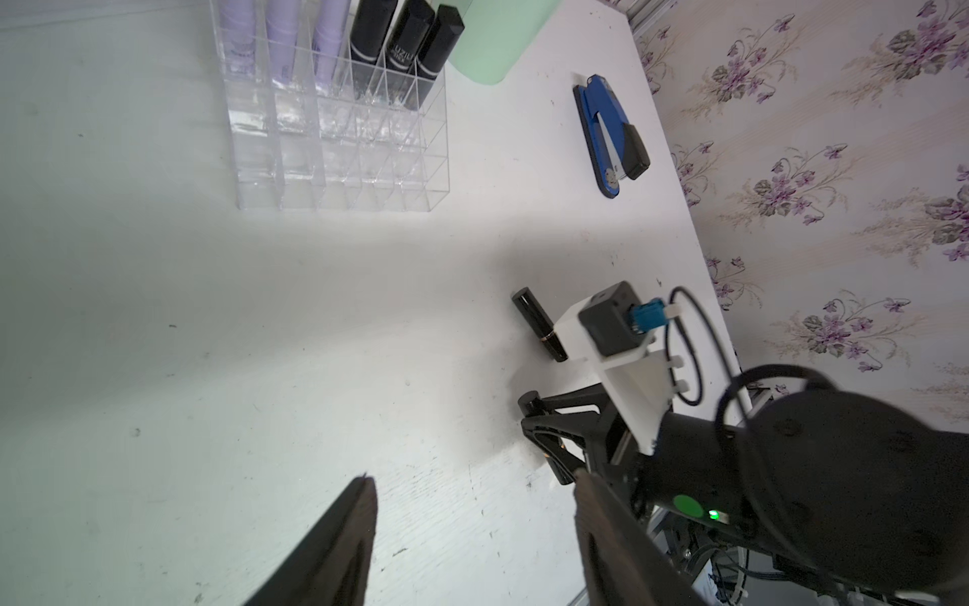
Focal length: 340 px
How long is the blue stapler please? No need to be exact. Don't use digits. six inches
What is the distance between the camera and the blue stapler? No need to be exact. Don't use digits. eighteen inches
